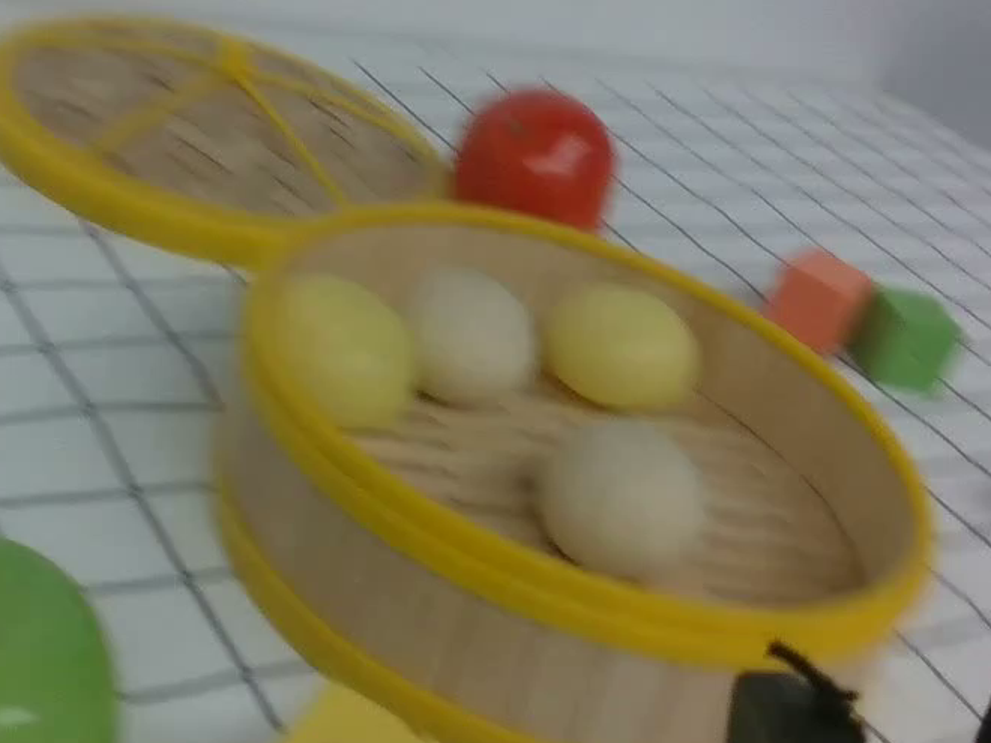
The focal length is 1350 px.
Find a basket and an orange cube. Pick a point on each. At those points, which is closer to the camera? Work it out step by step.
Basket: at (556, 667), depth: about 34.0 cm
Orange cube: at (823, 288), depth: about 62.7 cm
Depths: 34.0 < 62.7
Closer: basket
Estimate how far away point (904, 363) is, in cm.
62.2
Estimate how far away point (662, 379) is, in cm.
47.5
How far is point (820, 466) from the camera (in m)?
0.471
